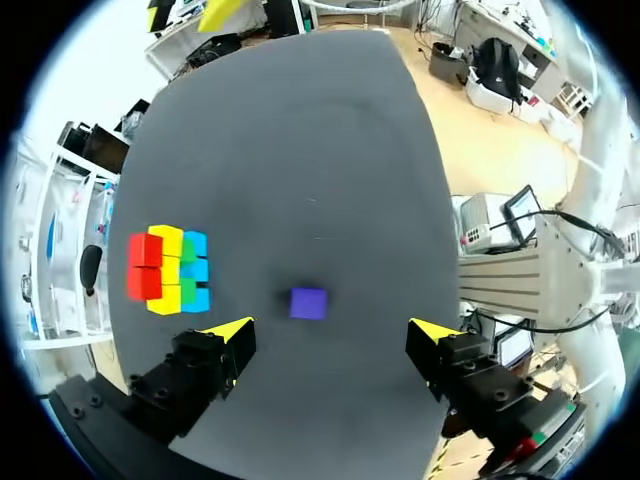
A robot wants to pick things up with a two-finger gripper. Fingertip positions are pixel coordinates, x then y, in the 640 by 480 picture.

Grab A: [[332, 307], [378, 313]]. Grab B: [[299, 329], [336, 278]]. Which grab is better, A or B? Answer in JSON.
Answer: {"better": "B", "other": "misses"}

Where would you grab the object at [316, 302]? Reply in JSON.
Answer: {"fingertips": [[288, 300], [336, 302]]}

